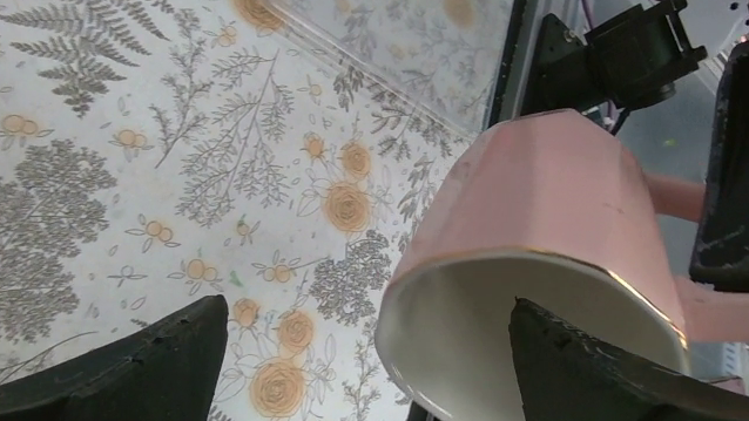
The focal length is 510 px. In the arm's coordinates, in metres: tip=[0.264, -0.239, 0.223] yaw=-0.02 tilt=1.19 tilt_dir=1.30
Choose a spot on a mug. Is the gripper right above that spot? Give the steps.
Mug: pixel (541, 223)
Where the gripper would land: (192, 340)
Error right in the image ≈ 0.021 m
Error up in the image ≈ 0.017 m
Image right, in the arm's axes = (cos(yaw), sin(yaw)) = (cos(-0.02), sin(-0.02)) = (1.000, -0.020)
Image up, in the arm's axes = (-sin(yaw), cos(yaw)) = (0.020, 1.000)
Move = error right × image right + error up × image up = 0.021 × (1.000, -0.020) + 0.017 × (0.020, 1.000) = (0.021, 0.017) m
New position = tip + move = (0.264, -0.239) + (0.021, 0.017) = (0.285, -0.222) m
Distance to move = √(0.021² + 0.017²) = 0.027 m
Lined up (within 0.02 m)? 0.027 ≥ 0.02, so no
